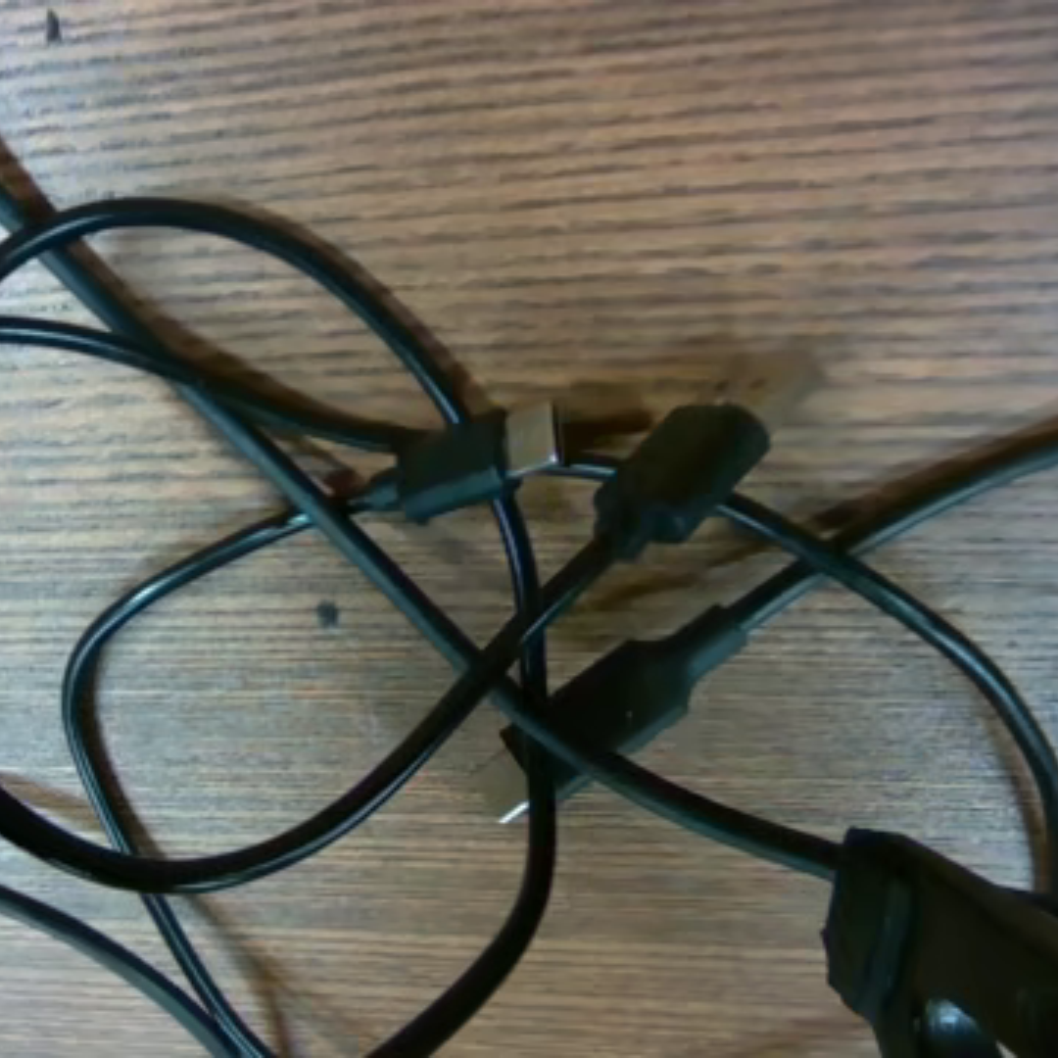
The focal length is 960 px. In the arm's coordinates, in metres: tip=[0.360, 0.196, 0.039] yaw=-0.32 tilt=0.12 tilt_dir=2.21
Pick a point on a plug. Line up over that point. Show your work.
Plug: at (624, 700)
Going straight down, the gripper lands at: (429, 656)
Error right in the picture ≈ 0.027 m
Error up in the picture ≈ 0.001 m
Picture right, in the arm's axes = (cos(yaw), sin(yaw)) = (cos(-0.32), sin(-0.32)) = (0.949, -0.315)
Picture up, in the arm's axes = (-sin(yaw), cos(yaw)) = (0.315, 0.949)
Move = error right * picture right + error up * picture up = 0.027 * (0.949, -0.315) + 0.001 * (0.315, 0.949) = (0.026, -0.008) m
Target = tip + move = (0.360, 0.196) + (0.026, -0.008) = (0.386, 0.188) m
Distance to move = sqrt(0.026^2 + (-0.008)^2) = 0.027 m
Already lined up (within 0.02 m)? 0.027 >= 0.02, so no
